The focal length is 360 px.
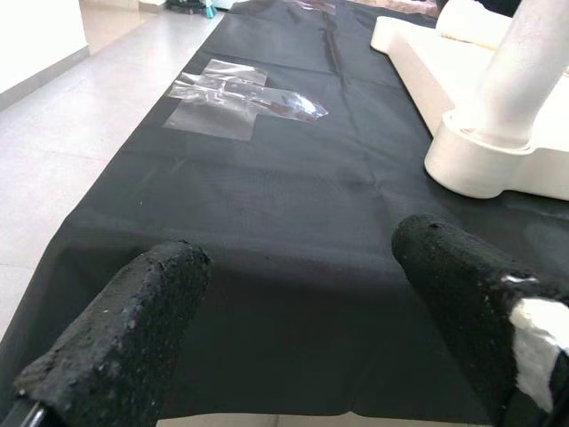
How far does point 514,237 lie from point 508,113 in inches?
2.83

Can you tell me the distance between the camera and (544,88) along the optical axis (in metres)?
0.189

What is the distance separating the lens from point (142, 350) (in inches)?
2.53

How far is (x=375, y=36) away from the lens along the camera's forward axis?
0.470 meters

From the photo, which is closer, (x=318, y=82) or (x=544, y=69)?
(x=544, y=69)

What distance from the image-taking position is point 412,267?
93 millimetres

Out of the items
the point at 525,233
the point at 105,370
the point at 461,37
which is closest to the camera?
the point at 105,370

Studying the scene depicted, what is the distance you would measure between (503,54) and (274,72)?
209 mm

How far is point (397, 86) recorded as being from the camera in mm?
386

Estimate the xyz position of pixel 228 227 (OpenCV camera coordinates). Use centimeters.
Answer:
(-2.8, 0.5, 17.4)

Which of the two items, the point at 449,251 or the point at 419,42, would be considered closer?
the point at 449,251

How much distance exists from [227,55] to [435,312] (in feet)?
1.132

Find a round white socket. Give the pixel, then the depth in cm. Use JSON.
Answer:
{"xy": [485, 164], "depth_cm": 21.7}

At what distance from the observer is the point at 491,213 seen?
0.223 metres

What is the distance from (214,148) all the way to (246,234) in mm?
78

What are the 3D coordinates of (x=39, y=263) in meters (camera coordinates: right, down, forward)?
(-0.111, 0.021, 0.160)

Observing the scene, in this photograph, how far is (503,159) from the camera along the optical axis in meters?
0.213

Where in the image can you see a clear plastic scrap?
[241,93]

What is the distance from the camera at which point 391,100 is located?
0.347 m
